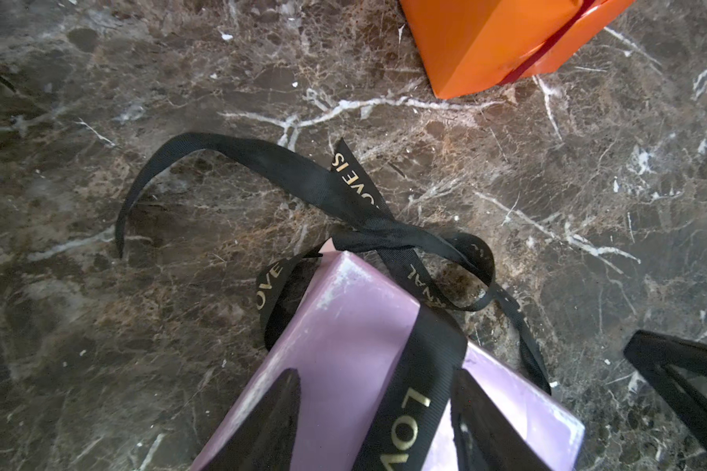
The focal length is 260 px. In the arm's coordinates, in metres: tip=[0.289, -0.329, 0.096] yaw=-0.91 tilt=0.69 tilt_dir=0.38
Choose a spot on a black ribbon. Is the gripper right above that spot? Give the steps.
Black ribbon: pixel (311, 175)
Where the gripper would land: (370, 379)
Gap right in the picture ≈ -0.027 m
Gap up in the picture ≈ 0.104 m
Picture right, in the arm's axes = (cos(yaw), sin(yaw)) = (cos(-0.91), sin(-0.91)) = (0.614, -0.790)
Picture up, in the arm's axes = (-sin(yaw), cos(yaw)) = (0.790, 0.614)
Move = gap right · picture right + gap up · picture up = -0.027 · (0.614, -0.790) + 0.104 · (0.790, 0.614) = (0.066, 0.085) m
New position = tip + move = (0.289, -0.329) + (0.066, 0.085) = (0.355, -0.244) m
Distance to move = √(0.066² + 0.085²) = 0.108 m
Lined up (within 0.02 m)? 0.108 ≥ 0.02, so no
